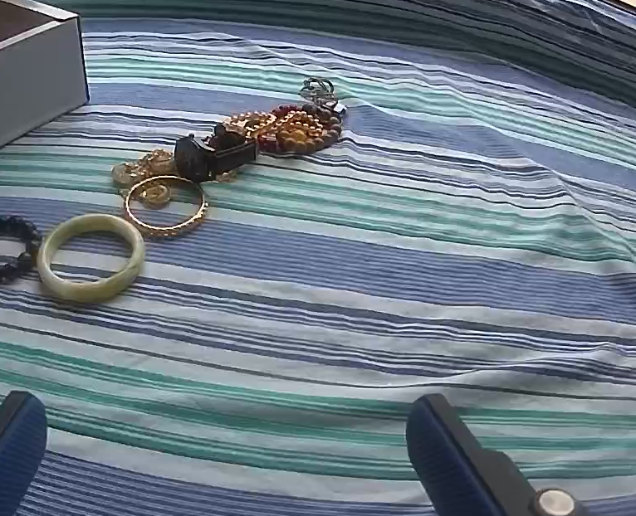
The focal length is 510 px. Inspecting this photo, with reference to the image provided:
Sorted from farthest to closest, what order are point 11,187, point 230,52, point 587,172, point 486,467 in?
point 230,52 → point 587,172 → point 11,187 → point 486,467

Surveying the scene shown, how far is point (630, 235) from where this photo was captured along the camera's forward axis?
0.458 meters

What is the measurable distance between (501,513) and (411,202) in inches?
14.67

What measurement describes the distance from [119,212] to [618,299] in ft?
1.405

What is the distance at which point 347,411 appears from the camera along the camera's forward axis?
29.0 centimetres

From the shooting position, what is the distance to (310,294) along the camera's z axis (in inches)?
13.70

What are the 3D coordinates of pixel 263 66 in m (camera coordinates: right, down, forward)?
(-0.059, -0.227, 0.573)

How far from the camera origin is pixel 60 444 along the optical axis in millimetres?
242

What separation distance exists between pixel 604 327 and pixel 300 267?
25.5cm

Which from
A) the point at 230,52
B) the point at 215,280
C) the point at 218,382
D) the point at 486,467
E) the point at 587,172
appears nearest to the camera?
the point at 486,467

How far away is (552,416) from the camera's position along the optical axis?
0.307 meters

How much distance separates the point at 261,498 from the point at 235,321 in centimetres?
11.8

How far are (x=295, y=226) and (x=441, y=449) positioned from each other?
0.992ft

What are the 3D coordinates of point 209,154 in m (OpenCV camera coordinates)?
(-0.084, -0.082, 0.390)

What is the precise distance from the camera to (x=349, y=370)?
0.311m

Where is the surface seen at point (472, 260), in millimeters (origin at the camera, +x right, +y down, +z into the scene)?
(124, 3, 396)

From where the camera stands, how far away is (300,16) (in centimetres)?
67.5

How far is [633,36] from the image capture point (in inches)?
26.37

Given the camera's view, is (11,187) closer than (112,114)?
Yes

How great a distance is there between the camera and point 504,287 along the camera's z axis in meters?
0.382

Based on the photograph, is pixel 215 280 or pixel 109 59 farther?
pixel 109 59

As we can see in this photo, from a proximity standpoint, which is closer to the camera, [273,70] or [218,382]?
[218,382]

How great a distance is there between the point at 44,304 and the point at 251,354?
0.470 feet
